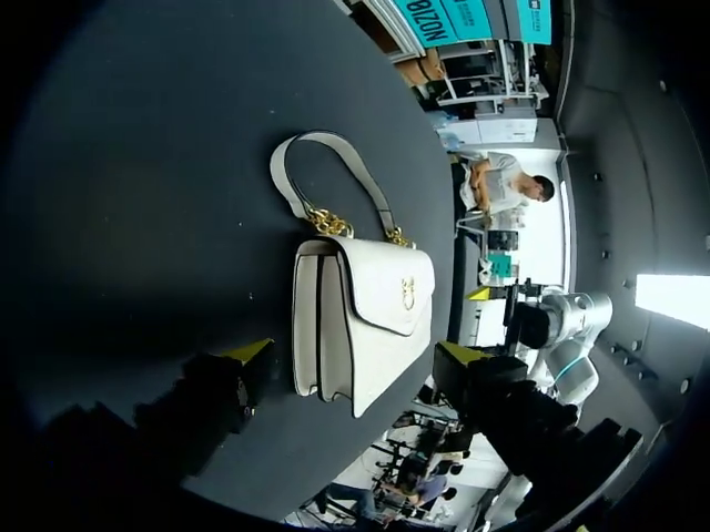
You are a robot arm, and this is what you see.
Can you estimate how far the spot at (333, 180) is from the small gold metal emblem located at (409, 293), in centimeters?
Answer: 13.3 centimeters
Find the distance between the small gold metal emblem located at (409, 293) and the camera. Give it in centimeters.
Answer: 23.1 centimeters
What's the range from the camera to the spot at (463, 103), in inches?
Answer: 109.5 inches
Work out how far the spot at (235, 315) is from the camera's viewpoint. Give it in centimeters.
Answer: 13.5 centimeters
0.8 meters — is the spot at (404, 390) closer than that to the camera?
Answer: Yes
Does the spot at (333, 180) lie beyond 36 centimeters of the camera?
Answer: No
